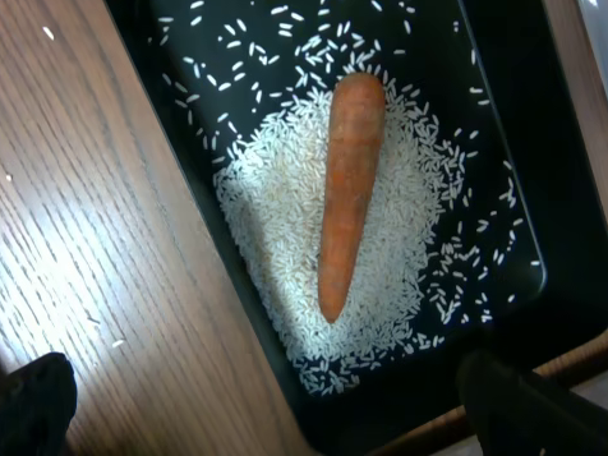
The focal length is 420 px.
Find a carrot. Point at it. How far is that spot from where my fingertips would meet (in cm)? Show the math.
Where the fingertips would meet: pixel (261, 373), depth ≈ 9.5 cm
Carrot: pixel (357, 109), depth ≈ 20.1 cm
Ahead = object depth - fingertip depth = 20.1 - 9.5 = 10.6 cm
Right of the fingertips ≈ 4.5 cm
Down from the fingertips ≈ -9.1 cm
Total distance = sqrt(ahead^2 + right^2 + down^2) = sqrt(10.6^2 + 4.5^2 + (-9.1)^2) = 14.7 cm
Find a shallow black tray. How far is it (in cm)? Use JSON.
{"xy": [351, 422], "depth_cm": 22.9}
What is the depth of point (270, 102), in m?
0.219
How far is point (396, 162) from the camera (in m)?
0.232
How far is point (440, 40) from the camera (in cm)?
22.7
